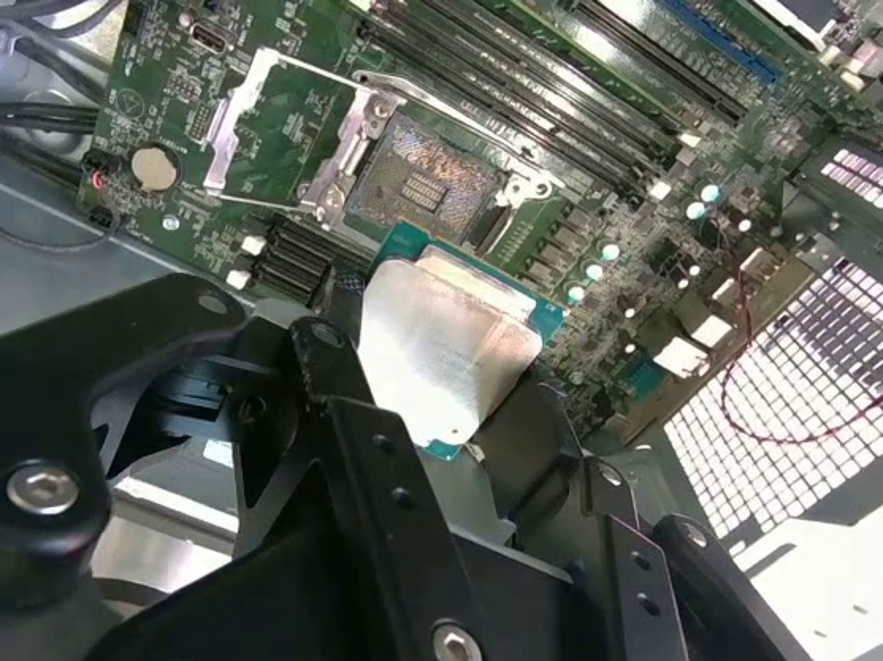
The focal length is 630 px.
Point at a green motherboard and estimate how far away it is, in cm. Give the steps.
Location: (609, 149)
Edges: (94, 216), (782, 216)
Apparent span = 782 - 94 = 688 px
Actual span ≈ 32.6 cm
Depth = focal length · actual span / apparent span = 630 · 32.6 / 688 = 29.9 cm
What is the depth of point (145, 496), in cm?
20.3
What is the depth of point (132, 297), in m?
0.094
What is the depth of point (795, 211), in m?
0.289
